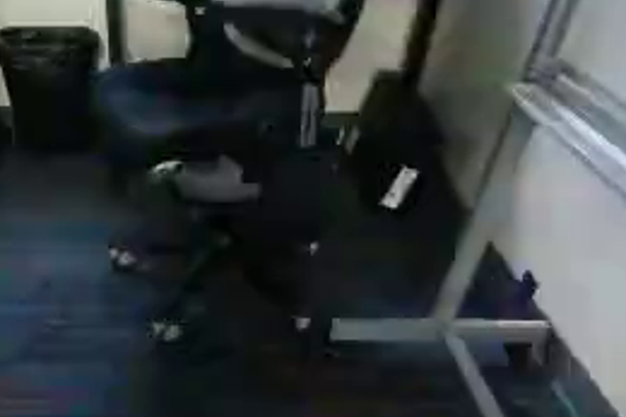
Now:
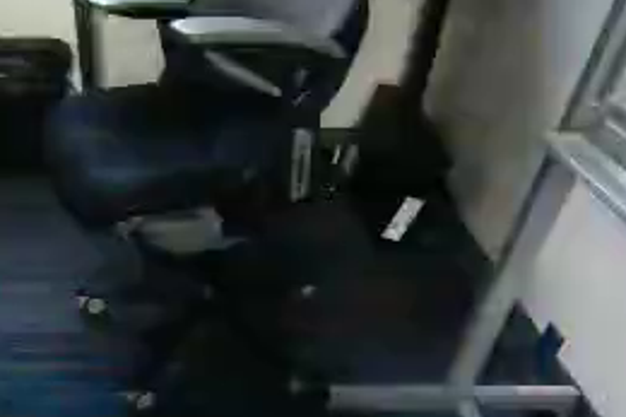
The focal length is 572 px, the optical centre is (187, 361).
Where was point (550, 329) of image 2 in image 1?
[527, 276]
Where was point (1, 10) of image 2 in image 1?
[38, 2]
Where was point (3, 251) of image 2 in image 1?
[39, 215]
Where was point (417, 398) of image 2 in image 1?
[407, 330]
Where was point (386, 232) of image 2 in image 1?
[384, 200]
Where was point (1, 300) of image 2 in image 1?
[40, 254]
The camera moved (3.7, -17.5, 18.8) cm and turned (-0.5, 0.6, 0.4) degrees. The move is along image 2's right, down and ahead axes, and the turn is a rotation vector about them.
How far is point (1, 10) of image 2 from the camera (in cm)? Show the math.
Match in image 1: (38, 2)
Lens distortion: small
Corrected for the turn = (38, 2) rotated by (0.5, -0.6, -0.4) degrees = (28, -5)
Shift in x = 28 - 1 = 27 px
Pixels from centre = 28 - 187 = -159 px
Depth = (focal length * move right - pixels from centre * move ahead) / shift = (572 * 3.7 - (-159) * 18.8) / 27 = (2116.4 - (-2989.2)) / 27 = 5105.6 / 27 = 189.1 cm
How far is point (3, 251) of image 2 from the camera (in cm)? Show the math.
Match in image 1: (39, 215)
Lens distortion: small
Corrected for the turn = (39, 215) rotated by (0.5, -0.6, -0.4) degrees = (31, 210)
Shift in y = 210 - 251 = -41 px
Pixels from centre = 210 - 361 = -151 px
Depth = (focal length * move down - pixels from centre * move ahead) / shift = (572 * (-17.5) - (-151) * 18.8) / (-41) = (-10010 - (-2838.8)) / (-41) = -7171.2 / (-41) = 174.9 cm
